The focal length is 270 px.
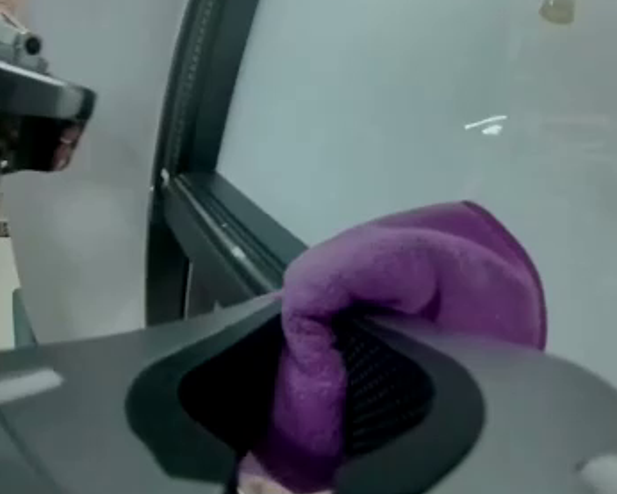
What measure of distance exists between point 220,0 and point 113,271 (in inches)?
22.58

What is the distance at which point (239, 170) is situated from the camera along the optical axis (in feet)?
1.33

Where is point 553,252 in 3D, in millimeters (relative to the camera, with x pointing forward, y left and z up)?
(166, -183, -16)

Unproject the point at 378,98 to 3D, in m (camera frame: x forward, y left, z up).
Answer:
(0.233, -0.072, 0.144)

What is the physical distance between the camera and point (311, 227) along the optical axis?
326 millimetres

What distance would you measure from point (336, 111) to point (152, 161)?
380 mm

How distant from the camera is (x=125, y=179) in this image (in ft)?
1.46

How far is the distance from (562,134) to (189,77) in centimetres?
47.0

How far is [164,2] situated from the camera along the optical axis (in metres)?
0.30

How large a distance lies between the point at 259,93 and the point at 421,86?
25.0 centimetres

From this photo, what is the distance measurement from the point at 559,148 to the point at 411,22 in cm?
17.6

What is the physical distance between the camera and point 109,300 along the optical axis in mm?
558

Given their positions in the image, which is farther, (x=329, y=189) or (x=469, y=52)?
(x=329, y=189)

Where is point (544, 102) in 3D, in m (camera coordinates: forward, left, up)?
(0.140, -0.178, 0.094)

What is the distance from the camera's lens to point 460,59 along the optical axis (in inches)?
6.73

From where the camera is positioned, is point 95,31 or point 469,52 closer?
point 469,52

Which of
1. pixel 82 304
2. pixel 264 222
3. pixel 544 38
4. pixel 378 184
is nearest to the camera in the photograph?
pixel 544 38

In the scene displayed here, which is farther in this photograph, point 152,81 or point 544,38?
point 152,81

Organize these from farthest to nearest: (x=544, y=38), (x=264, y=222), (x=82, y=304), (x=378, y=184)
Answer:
(x=82, y=304), (x=264, y=222), (x=378, y=184), (x=544, y=38)

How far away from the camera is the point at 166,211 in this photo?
1.436ft

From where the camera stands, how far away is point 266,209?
1.227 feet

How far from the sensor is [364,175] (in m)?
0.27

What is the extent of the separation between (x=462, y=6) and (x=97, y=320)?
0.85 metres
